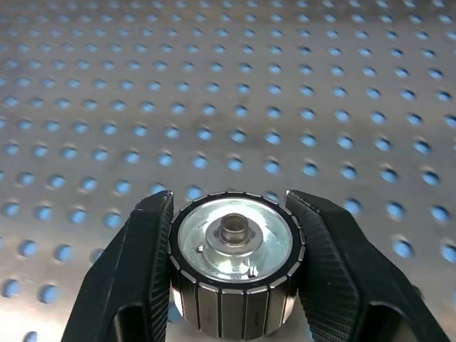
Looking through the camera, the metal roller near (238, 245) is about 8.2 centimeters away.
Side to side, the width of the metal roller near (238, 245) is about 3.0 centimeters.
